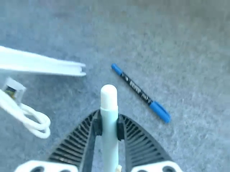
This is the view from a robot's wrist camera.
**Question:** What's the camera's distance to the pale white pen at pixel (108, 108)?
**Answer:** 4.8 inches

**Question:** How far is the blue pen at pixel (140, 92) from where the picture was taken?
**Answer:** 11.1 inches

**Question:** Compute the depth of the point at (31, 43) in camera coordinates.
**Answer:** 12.8 inches

**Question:** From the camera, how far is the point at (189, 123)?
**Answer:** 10.7 inches

**Question:** what is distance of the point at (199, 38) to the camera
**Answer:** 12.8 inches

**Question:** Would the point at (134, 72) be more than 9 inches from the camera in this shot?
**Answer:** yes

**Question:** Looking from the camera, how much further away is the point at (188, 70) than the point at (151, 145)?
**Answer:** 8.3 inches

